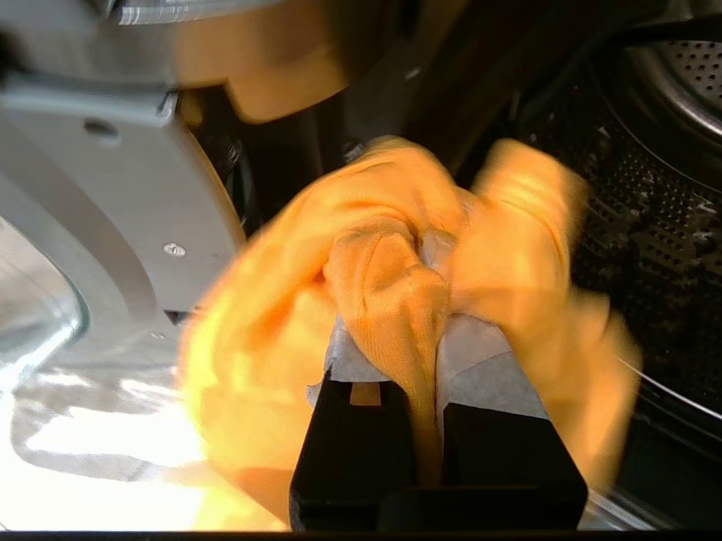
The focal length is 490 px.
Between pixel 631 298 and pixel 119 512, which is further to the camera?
pixel 119 512

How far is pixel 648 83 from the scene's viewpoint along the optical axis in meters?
0.592

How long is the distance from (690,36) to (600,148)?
15.5 cm

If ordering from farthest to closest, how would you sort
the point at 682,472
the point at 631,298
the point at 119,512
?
the point at 119,512
the point at 631,298
the point at 682,472

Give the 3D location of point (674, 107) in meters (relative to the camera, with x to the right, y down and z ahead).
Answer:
(0.390, -0.203, 0.591)

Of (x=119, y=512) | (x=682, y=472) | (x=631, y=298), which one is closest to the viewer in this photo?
(x=682, y=472)

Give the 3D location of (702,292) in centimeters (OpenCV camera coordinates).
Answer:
(36.3, 2.4, 50.6)

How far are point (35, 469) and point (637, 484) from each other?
0.727m

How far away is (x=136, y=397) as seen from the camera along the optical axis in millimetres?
705

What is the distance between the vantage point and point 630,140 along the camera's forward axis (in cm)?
60.3

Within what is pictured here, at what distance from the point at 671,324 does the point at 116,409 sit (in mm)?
711

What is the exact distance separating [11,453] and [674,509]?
0.781m

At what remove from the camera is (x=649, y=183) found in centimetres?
58.6

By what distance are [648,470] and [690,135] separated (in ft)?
1.457

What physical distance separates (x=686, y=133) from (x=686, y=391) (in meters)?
0.361

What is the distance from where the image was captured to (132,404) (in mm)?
700

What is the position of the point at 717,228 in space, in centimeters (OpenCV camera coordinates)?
(41.5, -4.9, 55.3)

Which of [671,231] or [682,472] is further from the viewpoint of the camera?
[671,231]

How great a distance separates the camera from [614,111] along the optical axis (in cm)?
60.2

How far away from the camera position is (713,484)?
341 millimetres

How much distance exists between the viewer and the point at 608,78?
59.2 centimetres

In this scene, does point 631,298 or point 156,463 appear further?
point 156,463

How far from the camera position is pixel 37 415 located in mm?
686
